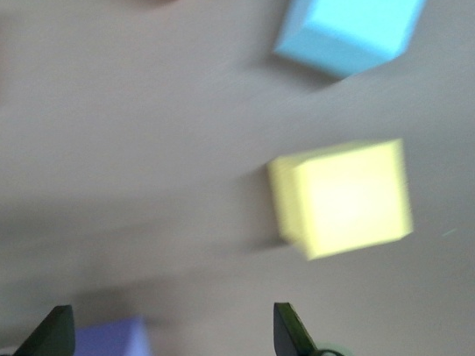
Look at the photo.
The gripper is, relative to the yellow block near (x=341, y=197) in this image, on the left.
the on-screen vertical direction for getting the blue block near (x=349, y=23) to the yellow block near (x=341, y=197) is down
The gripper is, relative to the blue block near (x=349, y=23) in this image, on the left.
